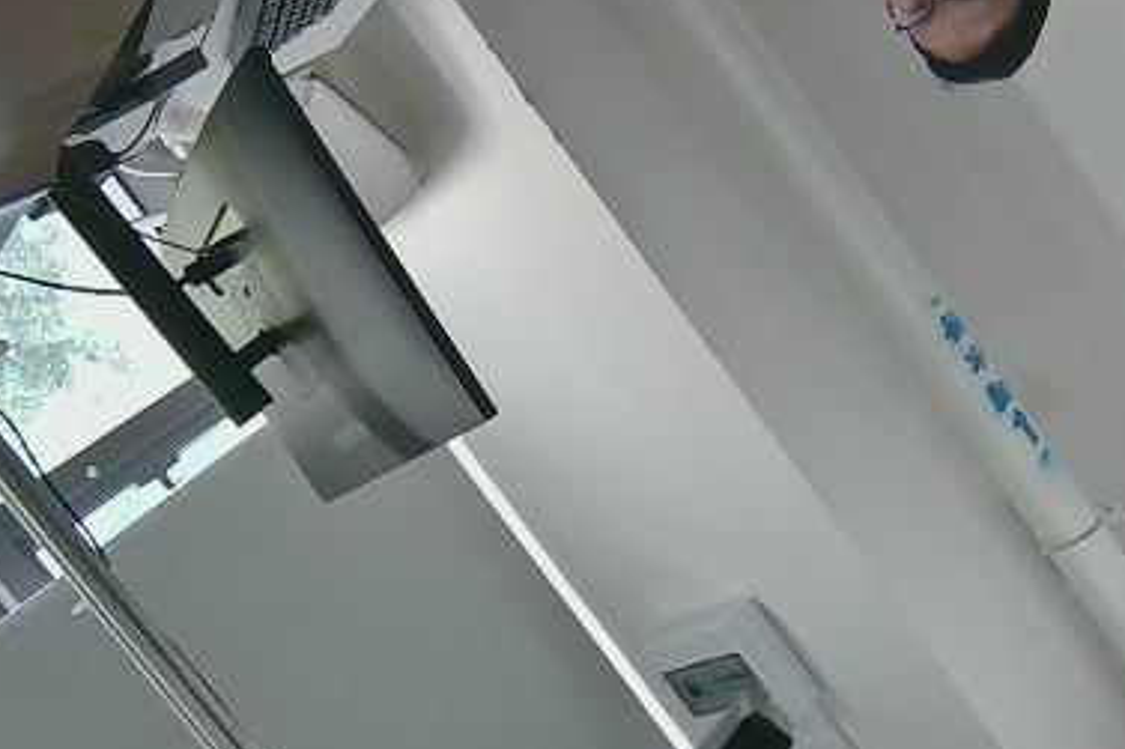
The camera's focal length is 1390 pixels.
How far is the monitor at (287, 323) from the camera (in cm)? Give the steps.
Actual span ≈ 31.5 cm
Endpoints: (185, 165), (382, 472)
Span in the image = √((382 - 185)² + (472 - 165)²) = 365 px
Depth = focal length × actual span / span in the image = 1390 × 31.5 / 365 = 120.0 cm
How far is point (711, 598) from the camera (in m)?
2.748
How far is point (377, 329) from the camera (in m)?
1.060
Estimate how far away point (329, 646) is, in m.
2.717
